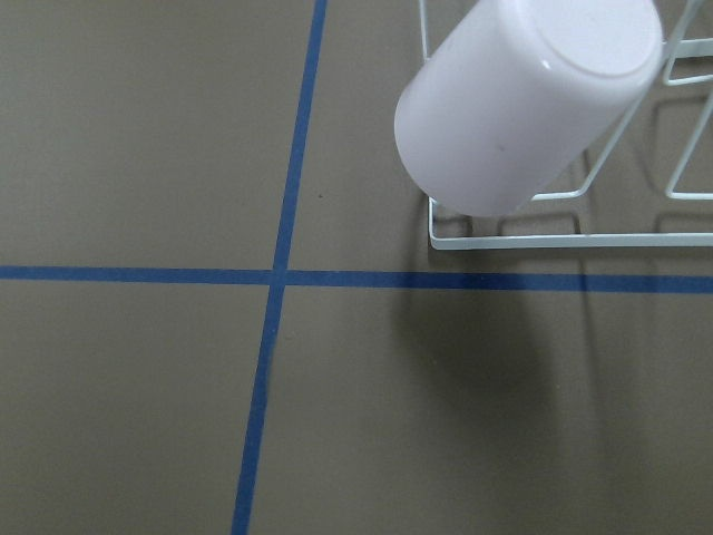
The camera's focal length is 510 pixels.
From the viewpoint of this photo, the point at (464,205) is 21.5 cm away.
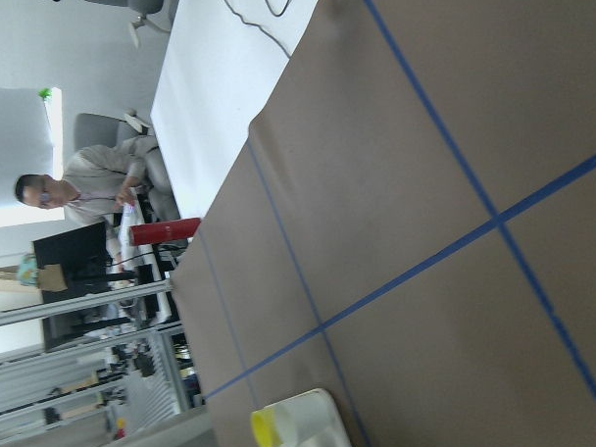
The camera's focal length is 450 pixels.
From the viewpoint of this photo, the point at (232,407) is 120.8 cm away.
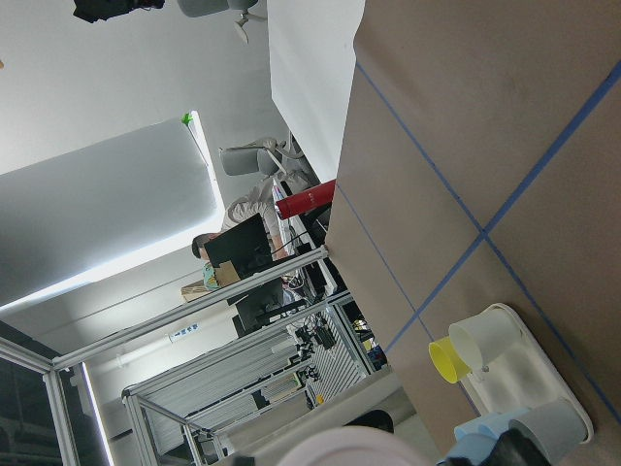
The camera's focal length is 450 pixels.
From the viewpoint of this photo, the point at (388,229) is 99.8 cm away.
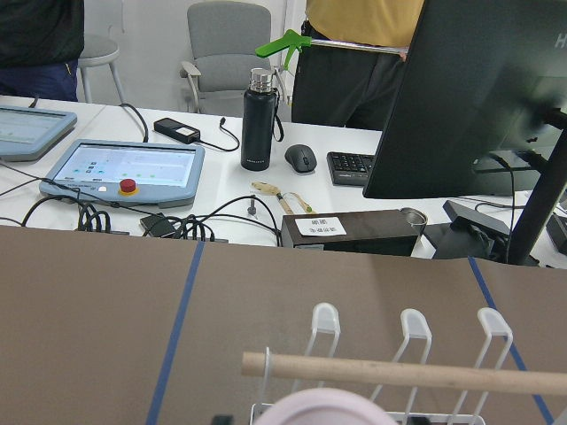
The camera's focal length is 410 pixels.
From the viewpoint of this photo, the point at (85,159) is 88.0 cm away.
